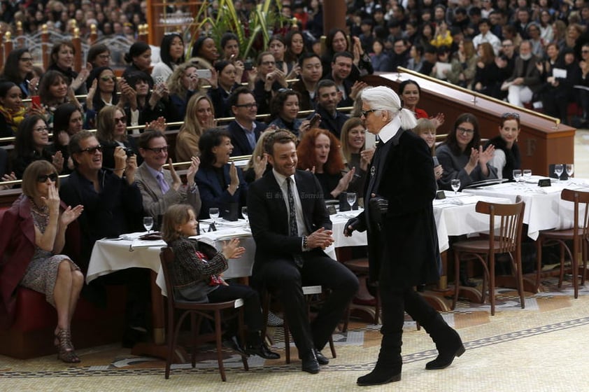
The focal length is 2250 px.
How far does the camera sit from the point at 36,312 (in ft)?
44.4

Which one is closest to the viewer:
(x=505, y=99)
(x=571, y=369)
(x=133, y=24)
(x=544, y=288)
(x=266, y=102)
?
(x=571, y=369)

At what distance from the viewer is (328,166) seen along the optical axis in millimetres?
15750

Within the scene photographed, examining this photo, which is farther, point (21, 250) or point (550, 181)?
point (550, 181)

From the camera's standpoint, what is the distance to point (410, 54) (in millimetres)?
36031

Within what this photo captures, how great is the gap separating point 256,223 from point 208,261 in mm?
506

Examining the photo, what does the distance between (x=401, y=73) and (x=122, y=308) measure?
9865 millimetres

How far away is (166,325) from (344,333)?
1206 millimetres

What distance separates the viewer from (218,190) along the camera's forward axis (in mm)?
15102

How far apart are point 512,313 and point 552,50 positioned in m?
17.6

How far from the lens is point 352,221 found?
12055mm

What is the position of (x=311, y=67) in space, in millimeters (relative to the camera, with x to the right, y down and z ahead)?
(156, -1171, 20484)

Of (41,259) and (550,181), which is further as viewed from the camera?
(550,181)

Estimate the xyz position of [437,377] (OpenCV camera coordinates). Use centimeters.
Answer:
(76, 97, 1198)

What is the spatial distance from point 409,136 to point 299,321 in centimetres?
135

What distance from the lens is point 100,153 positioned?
45.9 feet

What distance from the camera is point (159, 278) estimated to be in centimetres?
1284

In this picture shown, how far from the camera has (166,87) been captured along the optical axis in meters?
19.3

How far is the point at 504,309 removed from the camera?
15.3m

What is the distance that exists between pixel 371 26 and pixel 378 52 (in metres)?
3.07

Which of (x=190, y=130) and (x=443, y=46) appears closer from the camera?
(x=190, y=130)

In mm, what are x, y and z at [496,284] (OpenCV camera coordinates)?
(1521, 667, 16922)

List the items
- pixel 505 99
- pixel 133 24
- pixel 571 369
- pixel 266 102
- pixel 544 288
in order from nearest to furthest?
pixel 571 369
pixel 544 288
pixel 266 102
pixel 505 99
pixel 133 24
